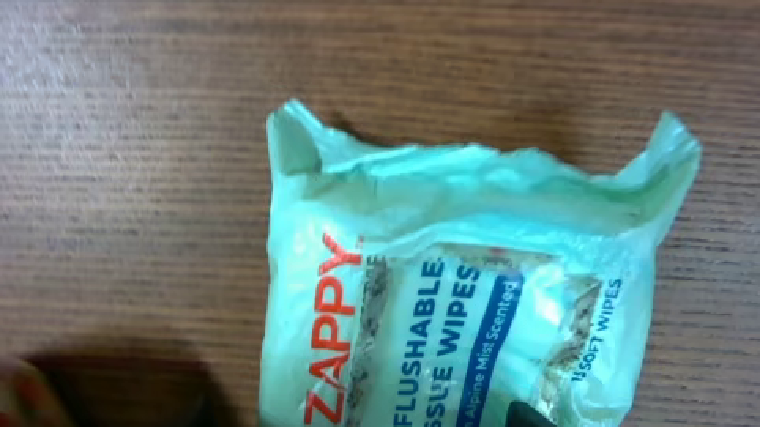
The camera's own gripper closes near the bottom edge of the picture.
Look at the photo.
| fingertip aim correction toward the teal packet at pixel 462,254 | 17mm to the right and 35mm up |
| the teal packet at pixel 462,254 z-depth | 82mm |
